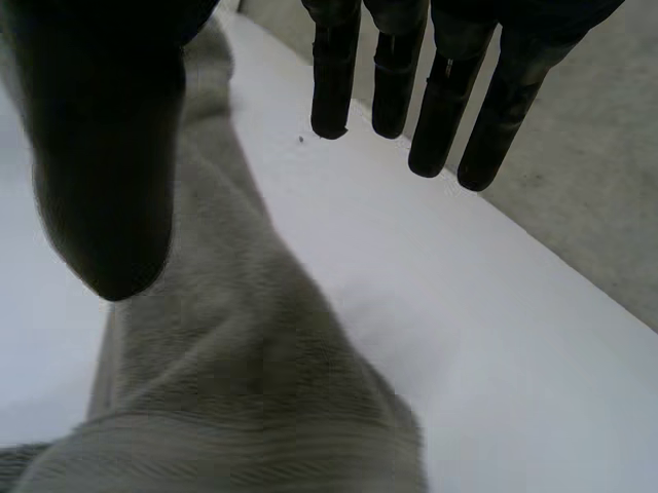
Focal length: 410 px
camera to the spot at (447, 329) distance pls
A) 59.7 centimetres
B) 83.7 centimetres
C) 117.2 centimetres
D) 42.6 centimetres
Answer: D
The spot at (604, 165) farther than the spot at (49, 328) by?
A) 29.8 centimetres
B) 66.5 centimetres
C) 44.5 centimetres
Answer: A
Report the depth value at the spot at (554, 274).
A) 94.4 centimetres
B) 59.0 centimetres
C) 151.1 centimetres
Answer: B
Is the spot at (365, 25) in excess of 100 centimetres from the lens?
A) Yes
B) No
Answer: B
Guess how far the spot at (357, 144) is from the lens.
A) 33.4 centimetres
B) 64.0 centimetres
C) 234.2 centimetres
D) 122.4 centimetres
Answer: B
Estimate how far from the lens the spot at (610, 278) is.
A) 91.0 centimetres
B) 59.9 centimetres
Answer: B
